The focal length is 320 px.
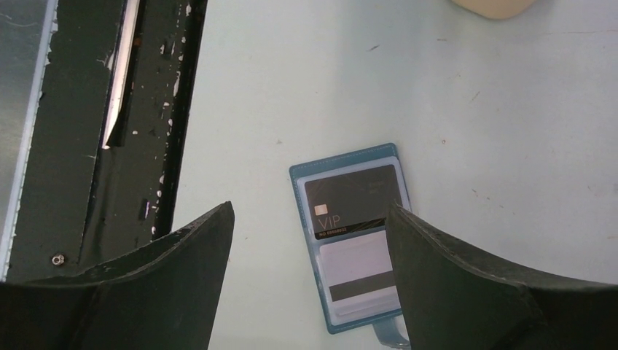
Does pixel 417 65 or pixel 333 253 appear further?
pixel 417 65

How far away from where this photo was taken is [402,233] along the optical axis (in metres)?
0.120

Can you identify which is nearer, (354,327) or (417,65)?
(354,327)

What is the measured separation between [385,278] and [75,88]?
32.9cm

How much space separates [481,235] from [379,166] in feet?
0.407

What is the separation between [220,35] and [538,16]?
330mm

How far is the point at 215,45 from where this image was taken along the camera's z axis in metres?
0.303

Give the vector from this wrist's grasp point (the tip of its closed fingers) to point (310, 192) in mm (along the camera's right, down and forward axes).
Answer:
(0, -1, 137)

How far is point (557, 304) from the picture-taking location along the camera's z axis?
4.6 centimetres

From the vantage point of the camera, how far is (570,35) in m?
0.328

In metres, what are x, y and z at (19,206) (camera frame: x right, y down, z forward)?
(-0.260, 0.028, 0.276)

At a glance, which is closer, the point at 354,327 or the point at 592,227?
the point at 354,327

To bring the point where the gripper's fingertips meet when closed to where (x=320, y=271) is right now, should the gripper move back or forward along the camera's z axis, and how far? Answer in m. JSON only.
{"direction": "forward", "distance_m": 0.126}

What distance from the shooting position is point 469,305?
7.1 centimetres

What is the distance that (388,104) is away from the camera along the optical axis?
1.015ft

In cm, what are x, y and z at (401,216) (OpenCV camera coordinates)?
(3.5, 1.6, 12.3)

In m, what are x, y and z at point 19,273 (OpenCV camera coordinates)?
(-0.255, 0.085, 0.271)

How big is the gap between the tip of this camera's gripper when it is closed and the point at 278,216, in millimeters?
150

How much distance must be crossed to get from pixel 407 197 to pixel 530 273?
223mm

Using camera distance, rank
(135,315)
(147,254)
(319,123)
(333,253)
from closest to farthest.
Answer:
(135,315) < (147,254) < (333,253) < (319,123)

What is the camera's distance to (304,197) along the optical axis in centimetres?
28.6

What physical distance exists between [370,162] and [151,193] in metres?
0.203

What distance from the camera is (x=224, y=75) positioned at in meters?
0.301

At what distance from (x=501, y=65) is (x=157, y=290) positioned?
36.6 centimetres

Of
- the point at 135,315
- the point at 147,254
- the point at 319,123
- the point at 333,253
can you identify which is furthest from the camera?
the point at 319,123

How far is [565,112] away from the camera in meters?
0.321

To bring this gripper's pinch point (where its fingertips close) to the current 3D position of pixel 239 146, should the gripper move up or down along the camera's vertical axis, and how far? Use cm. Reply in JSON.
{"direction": "up", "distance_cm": 4.4}
